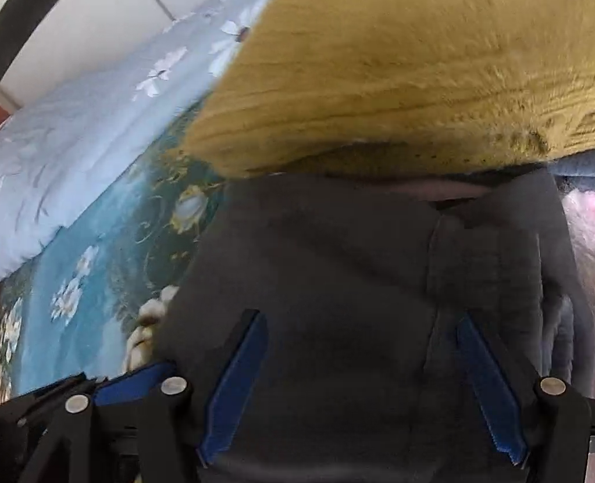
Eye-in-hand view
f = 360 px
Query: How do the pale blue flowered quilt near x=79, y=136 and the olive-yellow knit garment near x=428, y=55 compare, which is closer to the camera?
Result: the olive-yellow knit garment
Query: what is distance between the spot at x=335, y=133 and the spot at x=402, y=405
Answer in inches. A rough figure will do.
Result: 5 inches
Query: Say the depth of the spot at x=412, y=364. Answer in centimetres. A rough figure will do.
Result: 12 centimetres
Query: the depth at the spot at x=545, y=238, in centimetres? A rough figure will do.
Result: 12 centimetres
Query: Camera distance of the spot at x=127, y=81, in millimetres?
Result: 883 millimetres
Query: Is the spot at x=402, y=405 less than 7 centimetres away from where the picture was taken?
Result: no
